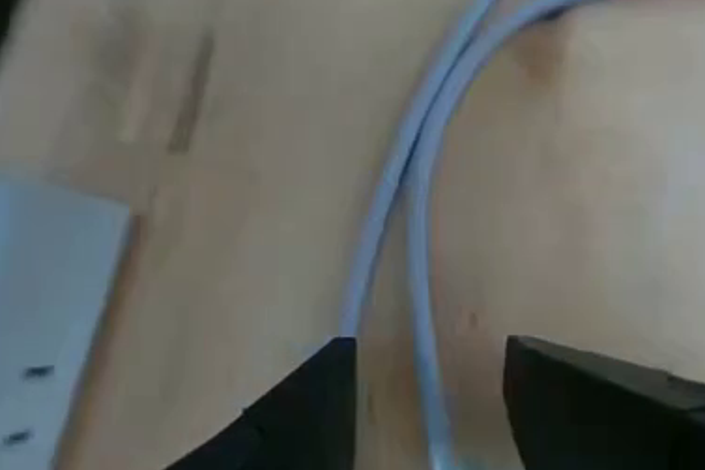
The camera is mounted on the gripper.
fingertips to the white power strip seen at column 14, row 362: 8.7 cm
